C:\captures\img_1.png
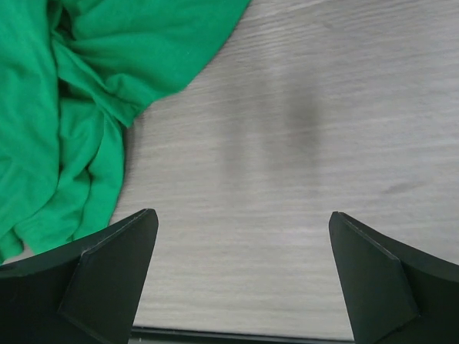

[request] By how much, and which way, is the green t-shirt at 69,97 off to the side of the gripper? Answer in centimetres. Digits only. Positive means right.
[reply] -13
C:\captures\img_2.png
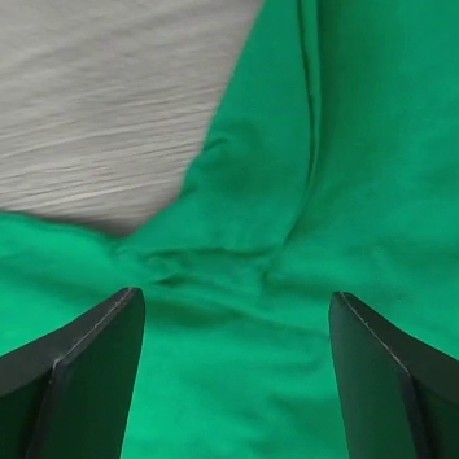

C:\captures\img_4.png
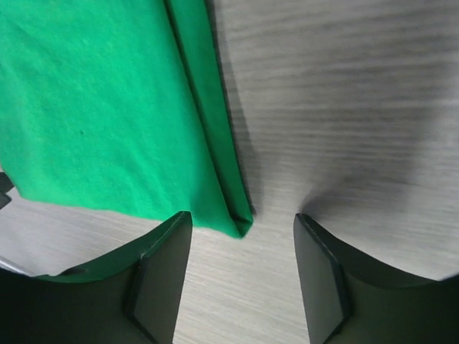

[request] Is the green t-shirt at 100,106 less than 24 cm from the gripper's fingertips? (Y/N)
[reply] Y.
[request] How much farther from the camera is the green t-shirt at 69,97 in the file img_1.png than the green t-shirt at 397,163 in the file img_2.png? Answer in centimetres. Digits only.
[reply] 4
